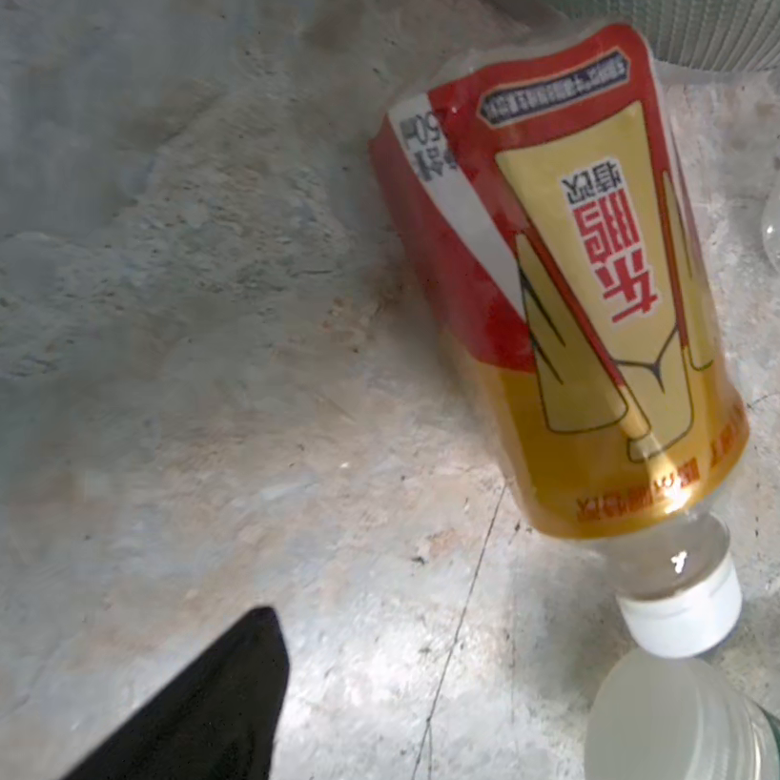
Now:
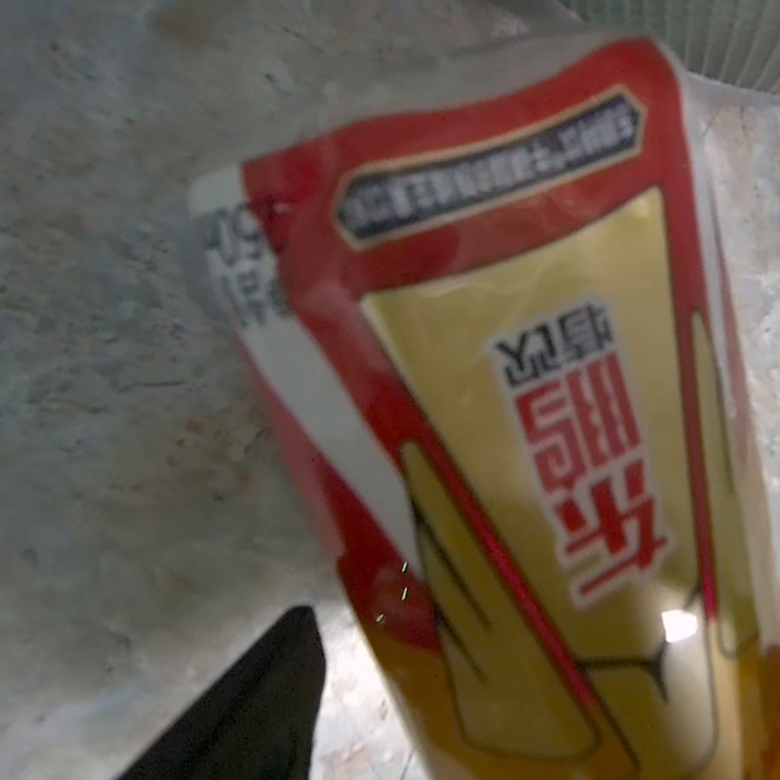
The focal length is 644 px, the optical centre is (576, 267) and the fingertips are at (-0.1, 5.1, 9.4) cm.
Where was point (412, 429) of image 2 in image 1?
[521, 227]
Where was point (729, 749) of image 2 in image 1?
[701, 426]
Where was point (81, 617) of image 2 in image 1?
[273, 428]
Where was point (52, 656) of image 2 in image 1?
[257, 453]
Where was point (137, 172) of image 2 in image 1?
[298, 133]
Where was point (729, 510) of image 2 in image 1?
[691, 288]
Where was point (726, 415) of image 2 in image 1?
[685, 233]
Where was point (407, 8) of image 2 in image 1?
[459, 23]
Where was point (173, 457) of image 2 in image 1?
[326, 321]
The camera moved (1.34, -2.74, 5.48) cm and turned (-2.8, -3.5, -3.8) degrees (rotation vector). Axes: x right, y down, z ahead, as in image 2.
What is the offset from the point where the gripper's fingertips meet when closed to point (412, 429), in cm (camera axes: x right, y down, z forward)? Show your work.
Same point in image 1: (521, 227)
Lens distortion: small
Without the rotation = (521, 227) rotated by (2.8, 3.5, 3.8) degrees = (564, 193)
Parallax in y = 193 − 429 = -236 px
Pixels from centre = 193 − 267 = -74 px
Depth = (focal length × move down − pixels from centre × move ahead) / parallax = (644 × (-2.74) − (-74) × 5.48) / (-236) = (-1764.56 − (-405.52)) / (-236) = -1359.04 / (-236) = 5.8 cm
Right of the camera = (x − centre x) × depth / focal length = (412 − 576) × 5.8 / 644 = -1.5 cm
Down from the camera = (y − centre y) × depth / focal length = (429 − 267) × 5.8 / 644 = 1.5 cm
Offset = (right, down, depth) − fingertips = (-1.5, 1.5, 5.8) − (-0.1, 5.1, 9.4) = (-1.4, -3.6, -3.6) cm
Between the fingers? no
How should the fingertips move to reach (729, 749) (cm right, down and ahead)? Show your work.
Same point in image 1: (701, 426)
Lens distortion: small
Without the rotation = (701, 426) rotated by (2.8, 3.5, 3.8) degrees = (731, 404)
Parallax in y = 404 − 749 = -345 px
Pixels from centre = 404 − 267 = 137 px
Depth = (focal length × move down − pixels from centre × move ahead) / parallax = (644 × (-2.74) − 137 × 5.48) / (-345) = (-1764.56 − 750.76) / (-345) = -2515.32 / (-345) = 7.3 cm
Right of the camera ≈ 1.7 cm
Down from the camera ≈ 5.1 cm
Offset = (right, down, depth) − fingertips = (1.7, 5.1, 7.3) − (-0.1, 5.1, 9.4) = (1.8, 0.0, -2.1) cm
Between the fingers? yes
